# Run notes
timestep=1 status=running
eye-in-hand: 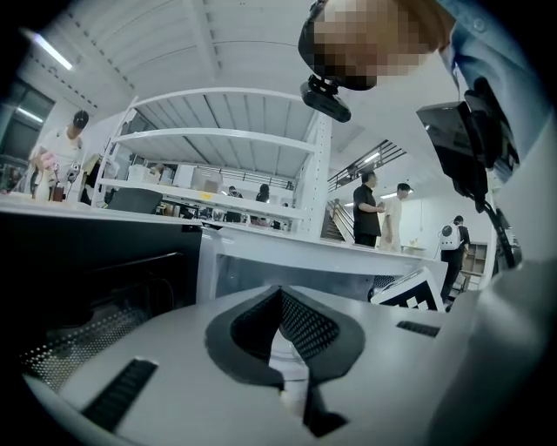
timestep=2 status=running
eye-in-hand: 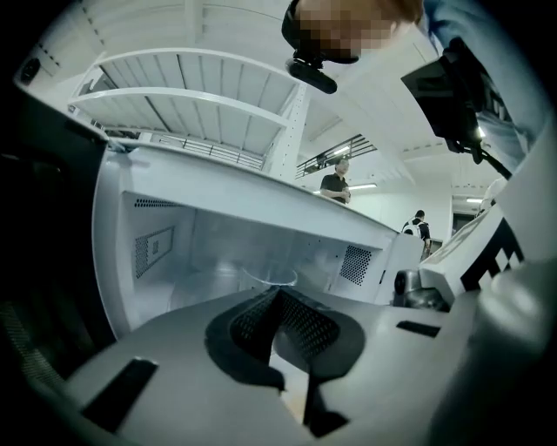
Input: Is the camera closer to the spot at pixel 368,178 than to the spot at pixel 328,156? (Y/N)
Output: Y
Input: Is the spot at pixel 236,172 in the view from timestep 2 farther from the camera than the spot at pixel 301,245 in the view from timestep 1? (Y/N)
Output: N
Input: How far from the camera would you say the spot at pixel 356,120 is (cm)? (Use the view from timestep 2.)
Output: 151.7 cm
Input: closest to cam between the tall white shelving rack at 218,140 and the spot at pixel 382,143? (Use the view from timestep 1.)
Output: the tall white shelving rack at 218,140
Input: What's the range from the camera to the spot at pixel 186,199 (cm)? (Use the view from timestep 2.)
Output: 7.3 cm
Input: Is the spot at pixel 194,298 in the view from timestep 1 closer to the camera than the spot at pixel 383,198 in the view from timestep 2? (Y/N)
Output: Y
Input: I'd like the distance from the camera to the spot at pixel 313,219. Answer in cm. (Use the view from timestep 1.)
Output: 70.1 cm
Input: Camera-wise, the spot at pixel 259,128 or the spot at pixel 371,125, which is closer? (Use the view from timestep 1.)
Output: the spot at pixel 259,128
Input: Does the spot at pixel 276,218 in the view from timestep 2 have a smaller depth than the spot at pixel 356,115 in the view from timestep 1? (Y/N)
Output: Y
